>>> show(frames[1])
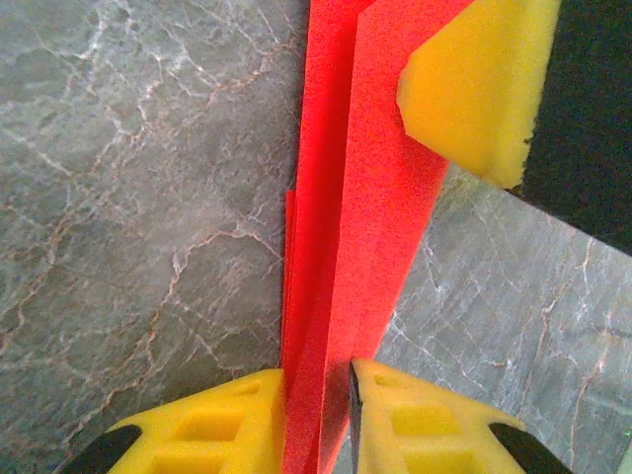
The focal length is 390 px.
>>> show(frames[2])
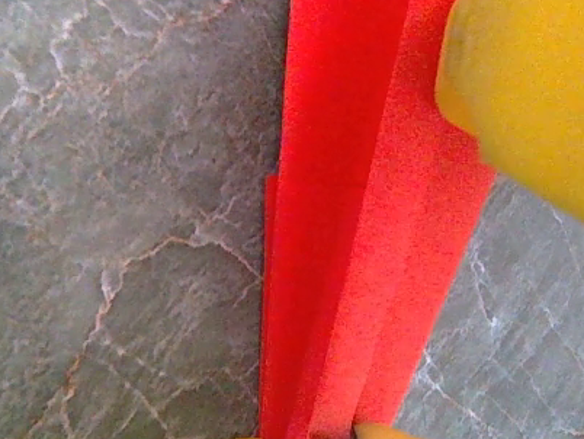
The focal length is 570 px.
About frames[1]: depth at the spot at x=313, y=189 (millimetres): 92
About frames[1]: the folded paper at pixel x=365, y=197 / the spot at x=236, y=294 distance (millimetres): 39
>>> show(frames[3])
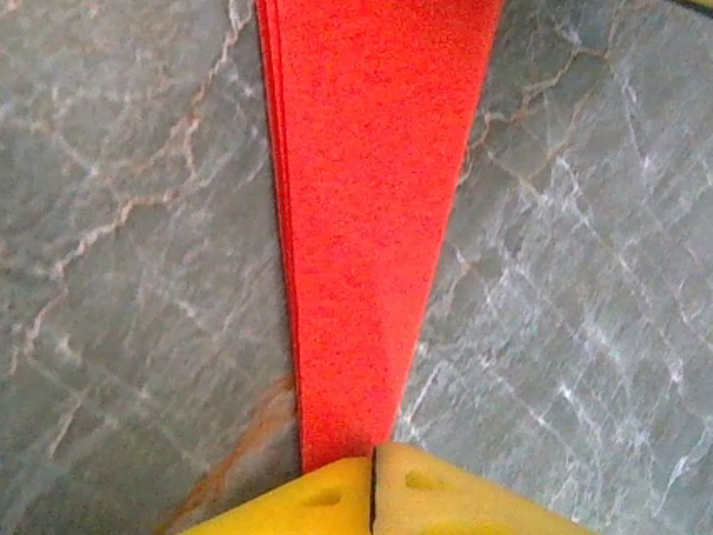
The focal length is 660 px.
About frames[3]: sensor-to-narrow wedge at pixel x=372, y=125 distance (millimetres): 89
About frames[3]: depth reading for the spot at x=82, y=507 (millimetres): 75
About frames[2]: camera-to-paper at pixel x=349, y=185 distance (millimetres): 91
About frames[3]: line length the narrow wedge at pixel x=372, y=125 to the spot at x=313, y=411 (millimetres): 39
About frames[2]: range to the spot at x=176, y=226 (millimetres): 84
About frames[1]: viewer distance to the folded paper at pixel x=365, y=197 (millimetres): 97
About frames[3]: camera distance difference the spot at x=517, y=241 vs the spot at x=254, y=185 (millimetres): 26
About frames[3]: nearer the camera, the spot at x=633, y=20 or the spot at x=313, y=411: spot at x=313, y=411
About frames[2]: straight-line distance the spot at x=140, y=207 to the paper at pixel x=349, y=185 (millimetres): 32
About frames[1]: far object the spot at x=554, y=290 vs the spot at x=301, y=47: spot at x=554, y=290
